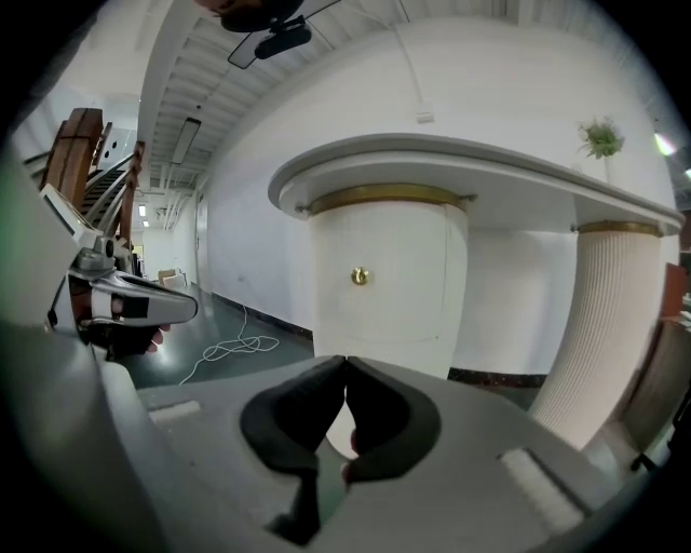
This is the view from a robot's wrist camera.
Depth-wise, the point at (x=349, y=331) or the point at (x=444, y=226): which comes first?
point at (x=444, y=226)
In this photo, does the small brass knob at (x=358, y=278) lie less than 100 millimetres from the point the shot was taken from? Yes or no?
no
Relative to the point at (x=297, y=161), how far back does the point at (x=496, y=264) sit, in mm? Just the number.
349
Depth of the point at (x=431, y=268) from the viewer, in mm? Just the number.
228
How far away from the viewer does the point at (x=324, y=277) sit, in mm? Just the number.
296
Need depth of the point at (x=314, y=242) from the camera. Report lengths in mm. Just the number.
309
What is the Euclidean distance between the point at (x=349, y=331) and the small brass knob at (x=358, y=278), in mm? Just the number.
98
